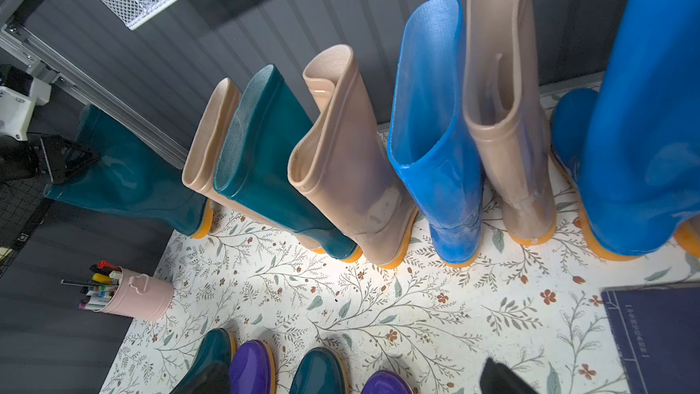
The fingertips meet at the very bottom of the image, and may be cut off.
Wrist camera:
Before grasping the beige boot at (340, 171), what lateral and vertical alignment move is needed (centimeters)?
1.9 cm left; 2.3 cm up

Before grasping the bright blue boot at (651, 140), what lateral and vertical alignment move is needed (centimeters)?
24.3 cm right; 5.1 cm up

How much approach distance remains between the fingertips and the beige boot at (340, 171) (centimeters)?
17.7 cm

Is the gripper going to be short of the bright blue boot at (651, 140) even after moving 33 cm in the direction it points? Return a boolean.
False

